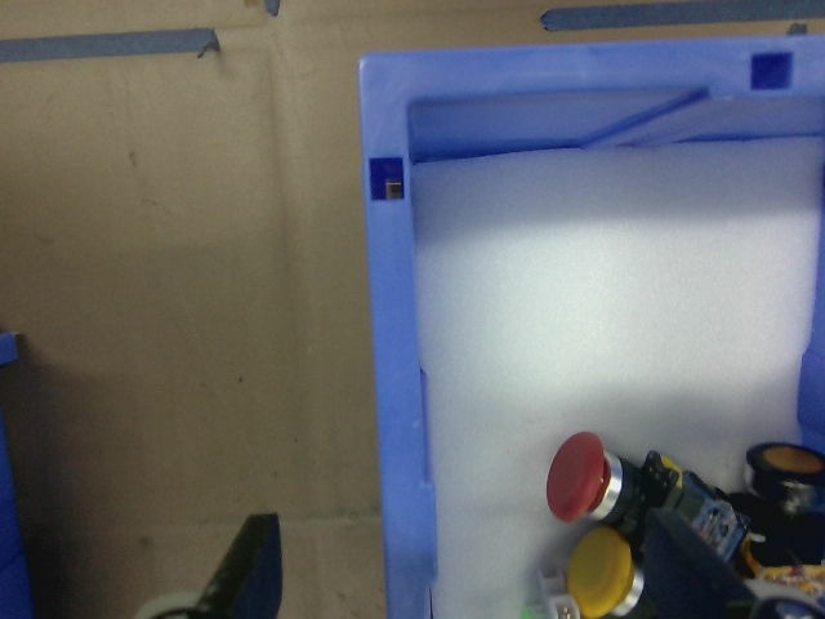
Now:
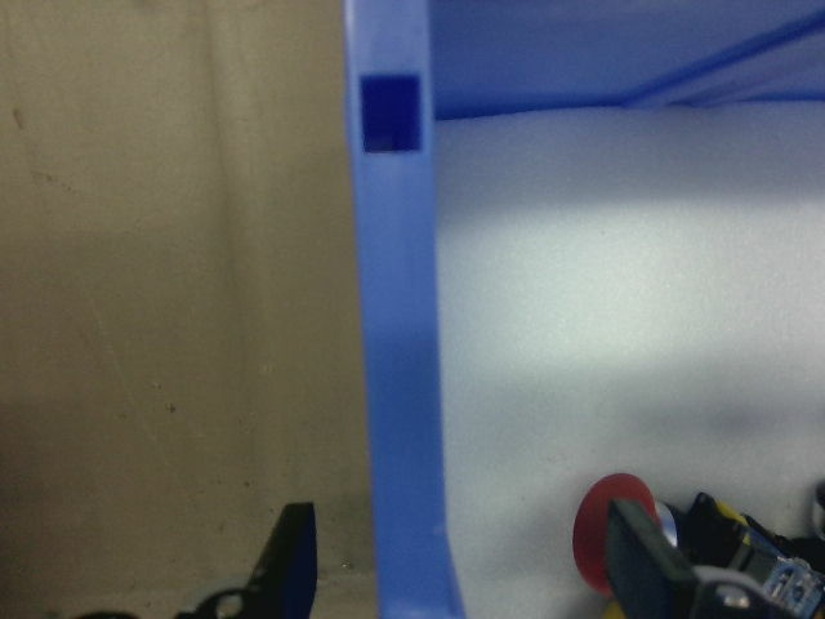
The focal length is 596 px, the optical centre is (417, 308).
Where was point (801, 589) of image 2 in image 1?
[726, 527]
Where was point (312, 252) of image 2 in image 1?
[348, 258]
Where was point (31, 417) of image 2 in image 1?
[135, 384]
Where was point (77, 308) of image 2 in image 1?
[172, 301]
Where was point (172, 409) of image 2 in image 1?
[240, 380]
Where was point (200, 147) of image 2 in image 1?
[265, 179]
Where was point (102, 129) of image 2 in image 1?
[193, 167]
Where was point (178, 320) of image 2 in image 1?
[246, 311]
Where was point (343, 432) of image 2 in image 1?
[371, 401]
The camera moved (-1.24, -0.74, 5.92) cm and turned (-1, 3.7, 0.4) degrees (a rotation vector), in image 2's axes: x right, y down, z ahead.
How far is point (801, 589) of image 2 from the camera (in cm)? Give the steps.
In image 1: (726, 527)
Lens distortion: small
Without the rotation = (726, 527) rotated by (1, -3.7, -0.4) degrees = (678, 507)
Shift in x = 678 − 801 = -123 px
Pixels from centre = 678 − 417 = 261 px
Depth = (focal length × move right − pixels from centre × move ahead) / shift = (596 × (-1.24) − 261 × 5.92) / (-123) = (-739.04 − 1545.12) / (-123) = -2284.16 / (-123) = 18.6 cm
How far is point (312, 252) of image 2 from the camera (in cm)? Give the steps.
In image 1: (348, 258)
Lens distortion: small
Without the rotation = (348, 258) rotated by (1, -3.7, -0.4) degrees = (308, 248)
Shift in x = 308 − 312 = -4 px, too small to triangulate
Depth ≈ 21.1 cm
